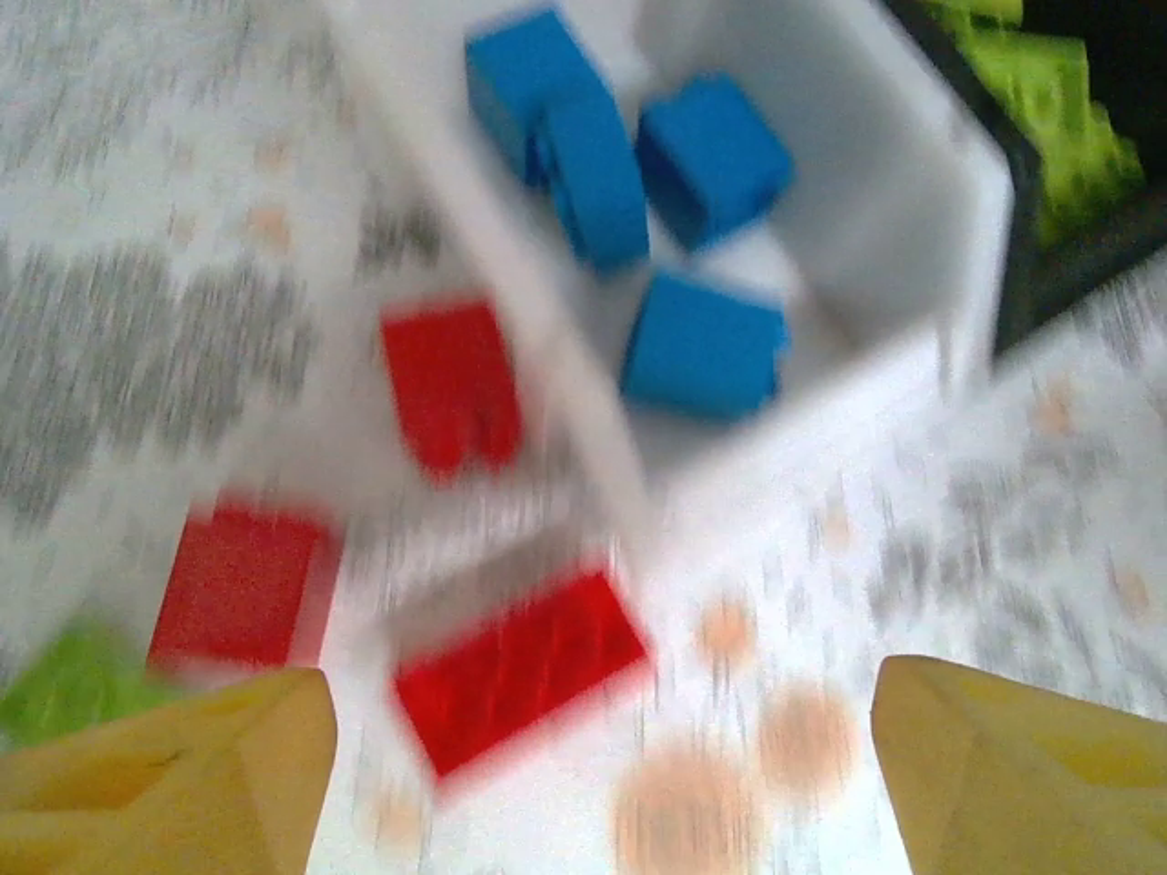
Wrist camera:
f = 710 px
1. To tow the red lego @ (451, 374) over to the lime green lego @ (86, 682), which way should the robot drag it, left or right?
Left.
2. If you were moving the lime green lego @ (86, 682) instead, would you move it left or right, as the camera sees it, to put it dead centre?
Right.
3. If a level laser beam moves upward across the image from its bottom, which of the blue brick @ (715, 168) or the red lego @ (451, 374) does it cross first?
The red lego.
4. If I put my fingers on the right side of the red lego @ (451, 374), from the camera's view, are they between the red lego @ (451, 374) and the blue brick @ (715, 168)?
Yes.
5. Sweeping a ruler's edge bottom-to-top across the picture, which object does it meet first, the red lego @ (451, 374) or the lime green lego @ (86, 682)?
The lime green lego.
